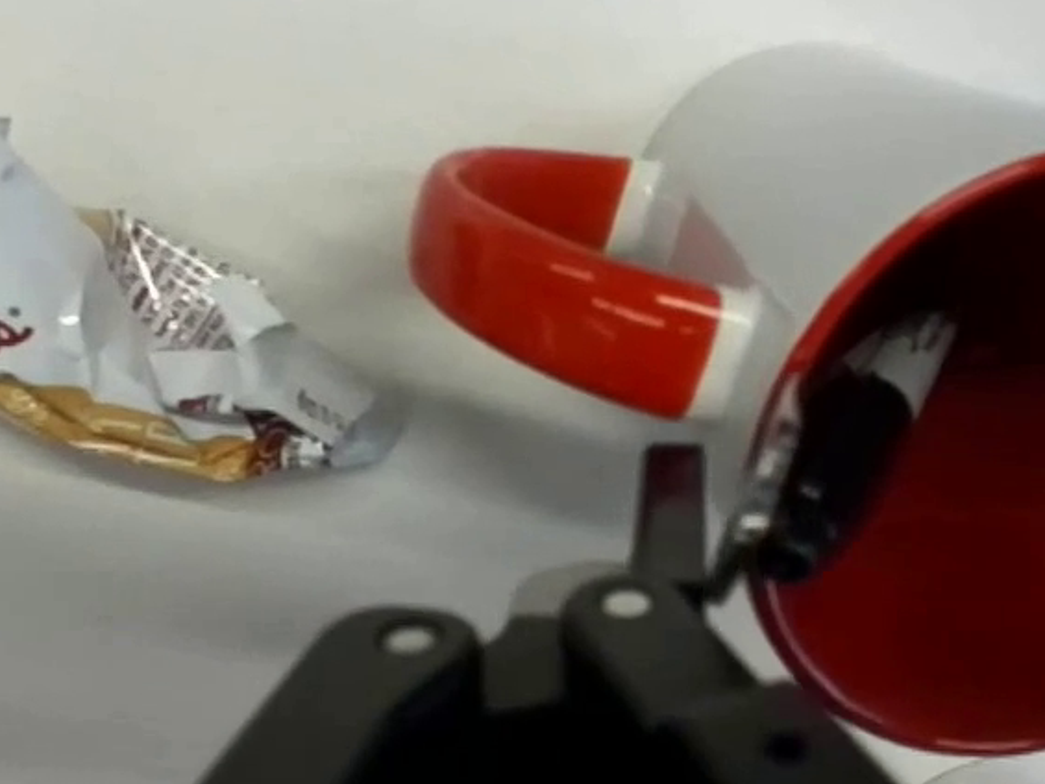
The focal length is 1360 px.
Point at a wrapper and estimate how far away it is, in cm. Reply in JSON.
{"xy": [47, 307], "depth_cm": 20.7}
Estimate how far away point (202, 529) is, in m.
0.27
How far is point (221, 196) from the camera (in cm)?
24.3
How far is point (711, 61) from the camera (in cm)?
25.5
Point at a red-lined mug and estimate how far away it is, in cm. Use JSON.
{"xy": [851, 191], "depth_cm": 17.6}
